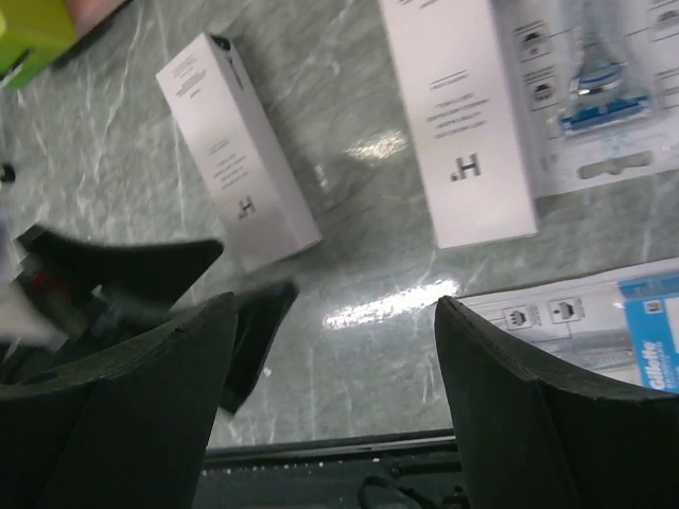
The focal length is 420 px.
In the real world, how long is the white box located at [206, 85]?
Answer: Approximately 16.4 centimetres.
Is the breadth of the white box located at [206, 85] smaller than 4 centimetres? Return a boolean.
Answer: False
